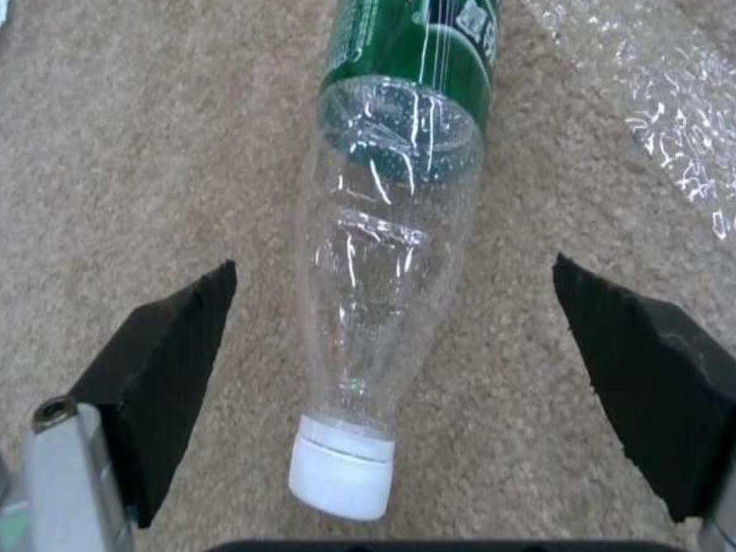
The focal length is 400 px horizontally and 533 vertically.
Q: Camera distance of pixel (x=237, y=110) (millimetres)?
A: Roughly 205 millimetres from the viewpoint.
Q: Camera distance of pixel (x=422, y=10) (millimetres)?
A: Roughly 124 millimetres from the viewpoint.
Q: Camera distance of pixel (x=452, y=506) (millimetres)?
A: Roughly 144 millimetres from the viewpoint.
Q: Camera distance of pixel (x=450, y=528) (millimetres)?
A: Roughly 143 millimetres from the viewpoint.
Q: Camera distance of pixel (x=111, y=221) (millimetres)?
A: Roughly 205 millimetres from the viewpoint.
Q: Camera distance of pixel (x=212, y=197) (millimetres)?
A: Roughly 196 millimetres from the viewpoint.
